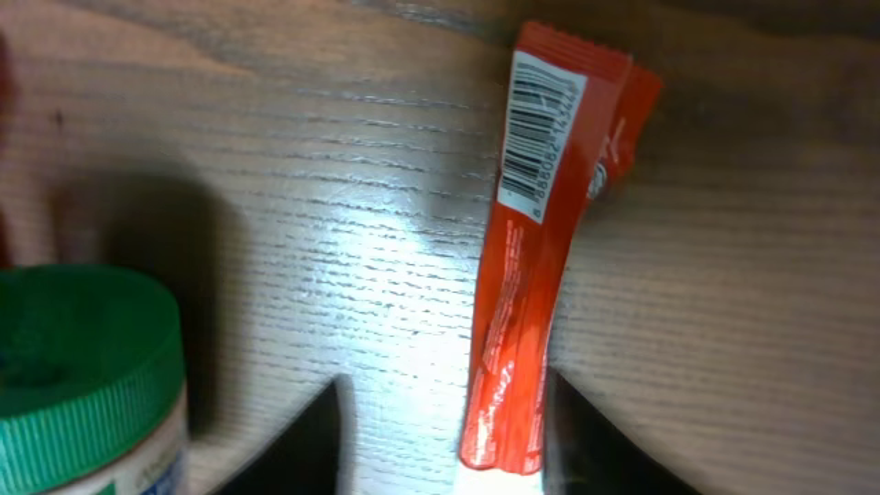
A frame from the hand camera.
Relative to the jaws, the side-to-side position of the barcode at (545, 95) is 2 centimeters to the right.
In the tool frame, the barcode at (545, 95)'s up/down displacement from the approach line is 6 centimeters up.
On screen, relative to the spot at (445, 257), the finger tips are lower.
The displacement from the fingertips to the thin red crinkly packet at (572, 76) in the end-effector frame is 3 centimeters to the right, 6 centimeters up and 2 centimeters forward.
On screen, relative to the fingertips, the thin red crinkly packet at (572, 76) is higher.
